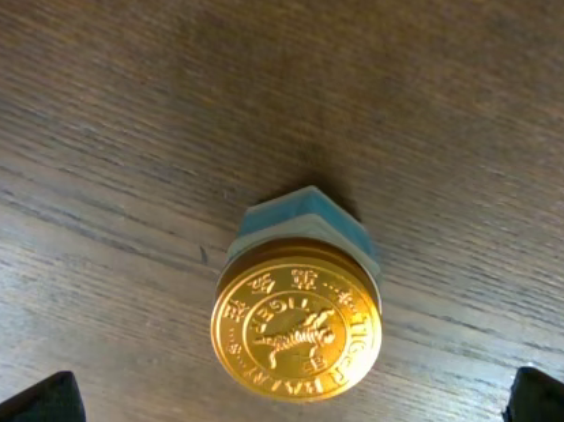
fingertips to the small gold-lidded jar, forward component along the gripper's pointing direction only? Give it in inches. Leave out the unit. 0.4
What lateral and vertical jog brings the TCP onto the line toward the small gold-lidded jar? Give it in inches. 0.0 right, 0.3 up
